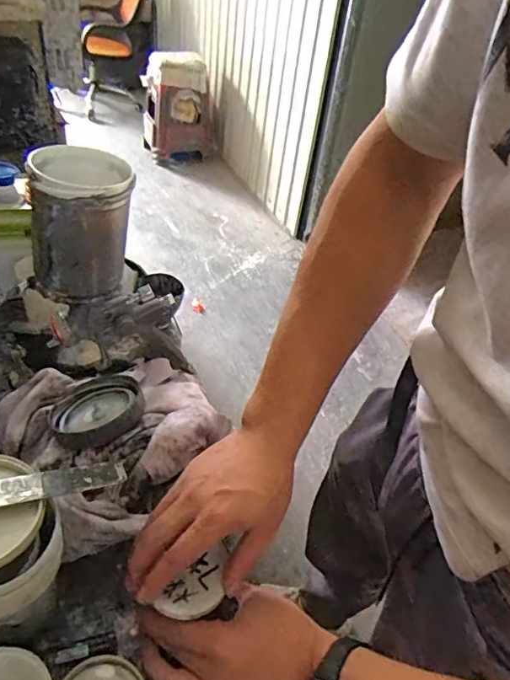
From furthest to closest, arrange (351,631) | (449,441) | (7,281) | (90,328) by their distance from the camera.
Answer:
(351,631), (7,281), (90,328), (449,441)

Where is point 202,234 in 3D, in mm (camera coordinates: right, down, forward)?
(-244, -485, 2327)

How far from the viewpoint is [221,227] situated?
2.42m

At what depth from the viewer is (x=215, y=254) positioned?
2218 mm

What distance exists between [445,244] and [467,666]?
38.0 cm

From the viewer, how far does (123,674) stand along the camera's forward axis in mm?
414

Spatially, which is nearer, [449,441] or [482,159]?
[482,159]

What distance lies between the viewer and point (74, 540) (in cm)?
44.4

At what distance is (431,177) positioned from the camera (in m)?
0.38

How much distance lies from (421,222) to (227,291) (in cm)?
165.7

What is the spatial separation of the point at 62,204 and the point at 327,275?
22.8cm

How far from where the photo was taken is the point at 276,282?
2.19 meters

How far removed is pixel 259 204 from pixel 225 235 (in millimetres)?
443

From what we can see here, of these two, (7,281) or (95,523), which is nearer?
(95,523)

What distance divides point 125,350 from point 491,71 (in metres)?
0.56

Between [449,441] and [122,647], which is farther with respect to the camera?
[122,647]

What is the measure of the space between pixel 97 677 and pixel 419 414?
0.34m

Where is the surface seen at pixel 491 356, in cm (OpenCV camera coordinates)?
(13.6, 0.9, 30.1)

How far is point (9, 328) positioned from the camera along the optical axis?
0.67m

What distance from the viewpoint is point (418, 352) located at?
41.4 cm

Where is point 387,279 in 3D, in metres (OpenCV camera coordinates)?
(0.105, -0.049, 0.412)

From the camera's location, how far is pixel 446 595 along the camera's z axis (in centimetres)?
46.2

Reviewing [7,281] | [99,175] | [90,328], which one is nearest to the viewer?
[99,175]
